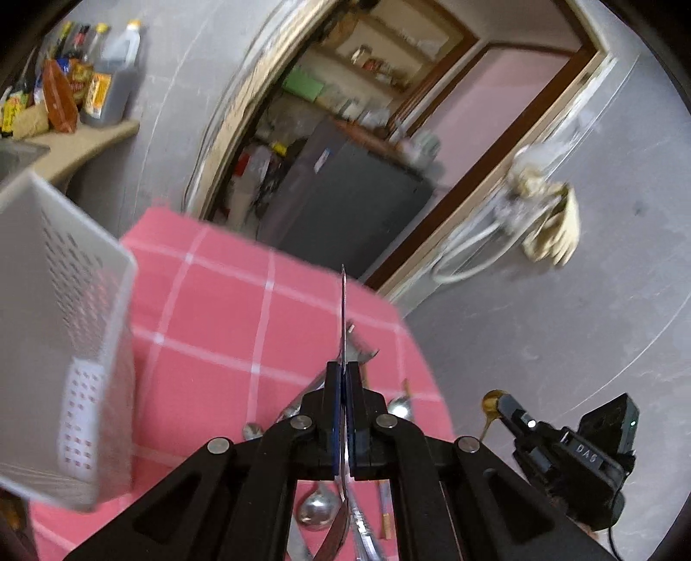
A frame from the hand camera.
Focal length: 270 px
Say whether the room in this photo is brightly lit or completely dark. brightly lit
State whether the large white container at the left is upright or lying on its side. upright
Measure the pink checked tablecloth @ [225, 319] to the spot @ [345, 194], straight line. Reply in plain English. I get 90.0cm.
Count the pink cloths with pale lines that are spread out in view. one
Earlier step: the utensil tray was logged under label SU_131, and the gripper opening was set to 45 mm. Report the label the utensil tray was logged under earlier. SU_131
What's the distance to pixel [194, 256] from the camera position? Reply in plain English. Estimated at 27.4cm.
